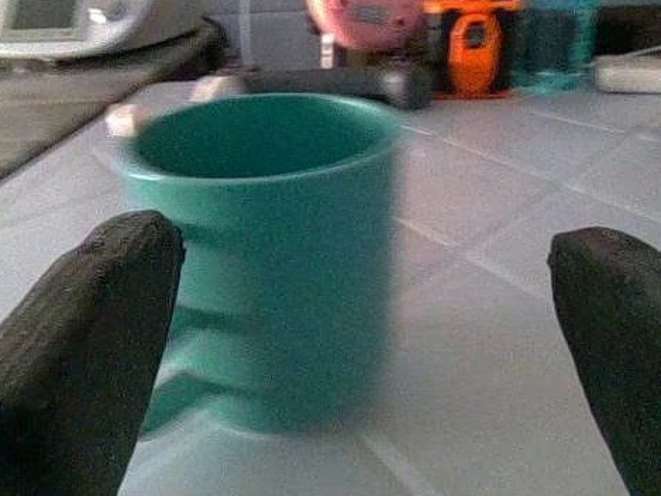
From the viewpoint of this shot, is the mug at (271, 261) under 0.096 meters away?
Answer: No
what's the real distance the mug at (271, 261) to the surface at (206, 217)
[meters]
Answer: It's about 0.020 meters.
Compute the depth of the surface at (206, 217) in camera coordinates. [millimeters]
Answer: The surface at (206, 217) sits about 137 millimeters away.
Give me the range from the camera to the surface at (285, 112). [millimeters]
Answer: Somewhere near 204 millimeters.
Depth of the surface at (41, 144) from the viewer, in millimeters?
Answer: The camera is 461 millimeters from the surface at (41, 144).
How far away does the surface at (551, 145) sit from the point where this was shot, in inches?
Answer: Close to 16.3 inches.
